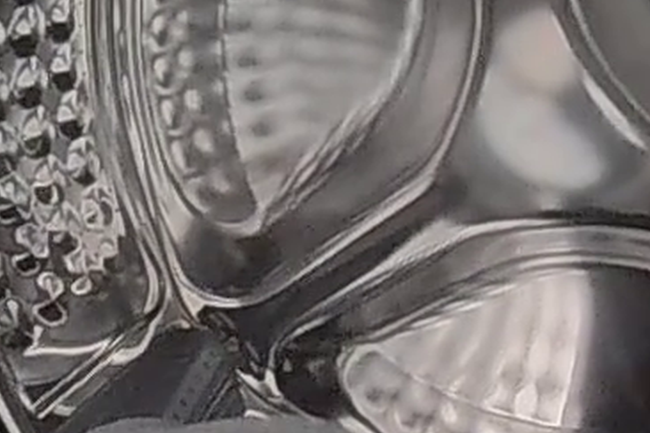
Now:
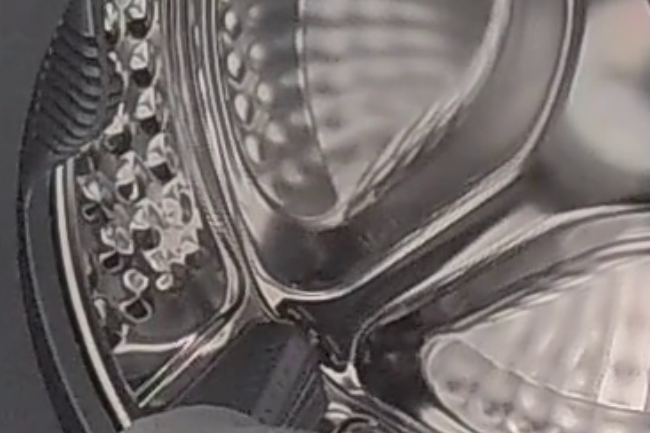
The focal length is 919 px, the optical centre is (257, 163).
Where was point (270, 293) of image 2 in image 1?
[191, 299]
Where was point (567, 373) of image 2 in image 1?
[488, 387]
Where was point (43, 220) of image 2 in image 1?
out of view
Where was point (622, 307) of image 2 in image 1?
[543, 322]
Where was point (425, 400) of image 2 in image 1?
[343, 409]
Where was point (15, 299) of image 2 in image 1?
out of view
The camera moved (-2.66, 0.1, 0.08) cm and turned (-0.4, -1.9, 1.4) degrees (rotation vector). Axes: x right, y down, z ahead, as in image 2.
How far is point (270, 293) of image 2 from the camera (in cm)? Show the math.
Match in image 1: (191, 299)
Lens distortion: small
Without the rotation = (191, 299) rotated by (0.4, 1.9, -1.4) degrees = (225, 293)
Disparity in x = 225 - 270 = -45 px
Pixels from centre = 225 - 257 = -32 px
Depth = (focal length × move right - pixels from centre × move ahead) / disparity = (919 × (-2.66) - (-32) × 0.08) / (-45) = (-2444.54 - (-2.56)) / (-45) = -2441.98 / (-45) = 54.3 cm
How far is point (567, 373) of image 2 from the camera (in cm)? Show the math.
Match in image 1: (488, 387)
Lens distortion: too large to triangulate
Estimated depth ≈ 46.9 cm
